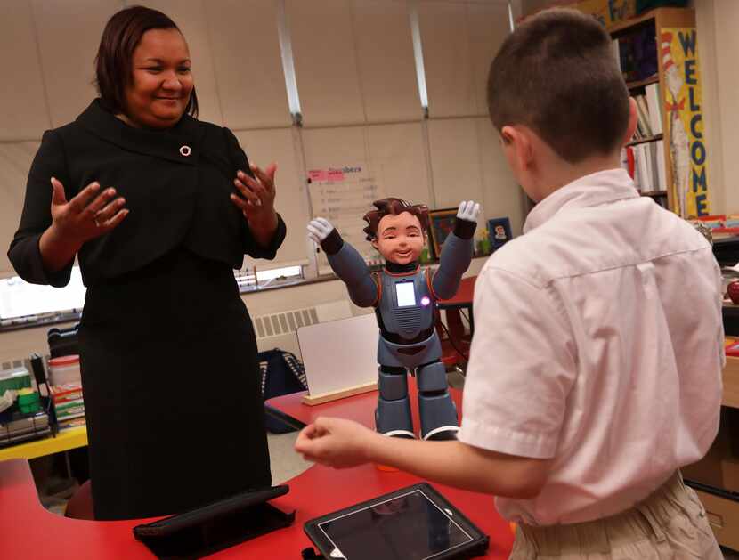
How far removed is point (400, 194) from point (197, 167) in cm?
393

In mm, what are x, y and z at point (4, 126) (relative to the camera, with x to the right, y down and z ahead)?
(-2295, -962, 3877)

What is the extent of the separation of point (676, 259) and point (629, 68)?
13.6ft

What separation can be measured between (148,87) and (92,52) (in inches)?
133

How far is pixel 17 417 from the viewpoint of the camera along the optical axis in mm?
2596

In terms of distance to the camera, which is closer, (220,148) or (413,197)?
(220,148)

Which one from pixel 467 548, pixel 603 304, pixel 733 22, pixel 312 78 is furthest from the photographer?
pixel 312 78

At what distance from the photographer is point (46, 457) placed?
3.44 metres

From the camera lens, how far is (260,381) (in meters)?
1.35

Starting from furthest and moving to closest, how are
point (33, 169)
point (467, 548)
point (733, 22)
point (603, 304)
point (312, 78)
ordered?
1. point (312, 78)
2. point (733, 22)
3. point (33, 169)
4. point (467, 548)
5. point (603, 304)

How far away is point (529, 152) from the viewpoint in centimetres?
69

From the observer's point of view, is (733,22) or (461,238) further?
(733,22)

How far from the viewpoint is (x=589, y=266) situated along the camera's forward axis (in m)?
0.62

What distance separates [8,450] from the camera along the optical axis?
2525 millimetres

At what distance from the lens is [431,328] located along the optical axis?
134 centimetres

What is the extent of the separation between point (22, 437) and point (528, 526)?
2480mm

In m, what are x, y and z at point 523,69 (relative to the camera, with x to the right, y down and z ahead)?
(0.17, -0.23, 0.67)

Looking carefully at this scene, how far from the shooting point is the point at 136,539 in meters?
1.01

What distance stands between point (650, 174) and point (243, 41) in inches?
119

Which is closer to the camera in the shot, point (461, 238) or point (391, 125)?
point (461, 238)

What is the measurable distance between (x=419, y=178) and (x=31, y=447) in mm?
3531

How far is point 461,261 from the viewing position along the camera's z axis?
133 centimetres

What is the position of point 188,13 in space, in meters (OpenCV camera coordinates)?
(-1.25, -1.84, 4.27)
